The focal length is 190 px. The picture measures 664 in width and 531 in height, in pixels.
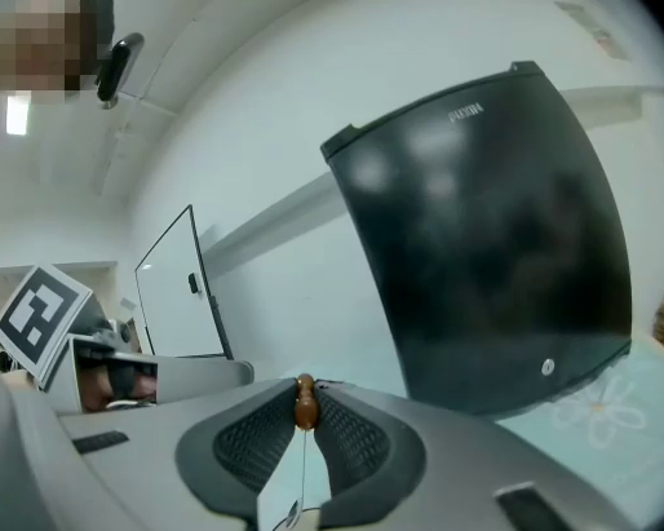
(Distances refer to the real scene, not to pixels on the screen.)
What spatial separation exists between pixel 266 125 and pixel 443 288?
117.0cm

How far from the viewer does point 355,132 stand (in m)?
0.262

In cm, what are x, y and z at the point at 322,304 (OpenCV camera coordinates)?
(-4.8, 20.1, 99.8)

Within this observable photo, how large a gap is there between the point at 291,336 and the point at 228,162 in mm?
1135

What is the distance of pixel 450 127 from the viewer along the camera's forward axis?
8.44 inches

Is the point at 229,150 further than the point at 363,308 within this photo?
Yes

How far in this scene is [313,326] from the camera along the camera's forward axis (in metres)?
1.016

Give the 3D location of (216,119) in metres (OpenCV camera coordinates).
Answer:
(-0.785, -1.076, 1.089)

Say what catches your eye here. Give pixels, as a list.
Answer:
- spoon [304,411]

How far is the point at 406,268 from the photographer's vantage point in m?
0.253

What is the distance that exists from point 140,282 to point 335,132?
1.944 m

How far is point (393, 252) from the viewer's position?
25.9 cm

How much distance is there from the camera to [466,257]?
22.1 cm

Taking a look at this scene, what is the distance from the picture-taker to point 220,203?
1057mm

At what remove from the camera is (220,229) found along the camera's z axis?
1.058 metres

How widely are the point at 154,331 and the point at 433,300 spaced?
195.1 cm

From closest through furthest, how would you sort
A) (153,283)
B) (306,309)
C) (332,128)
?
(332,128) < (306,309) < (153,283)

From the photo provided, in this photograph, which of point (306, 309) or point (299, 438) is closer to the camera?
point (299, 438)
